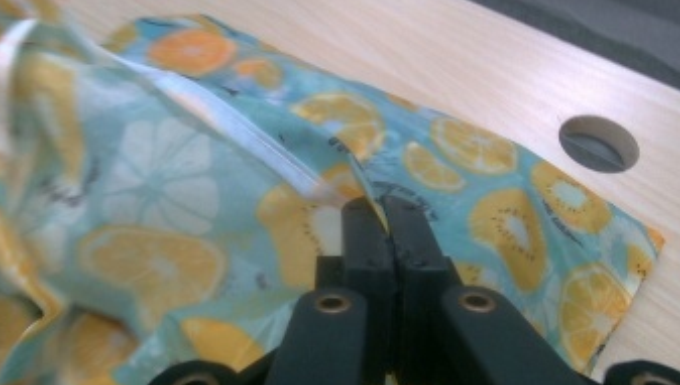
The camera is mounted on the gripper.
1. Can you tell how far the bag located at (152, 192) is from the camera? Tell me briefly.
Maybe 170 mm.
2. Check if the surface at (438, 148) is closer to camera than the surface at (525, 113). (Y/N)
Y
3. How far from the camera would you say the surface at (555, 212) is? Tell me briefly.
Close to 220 mm.
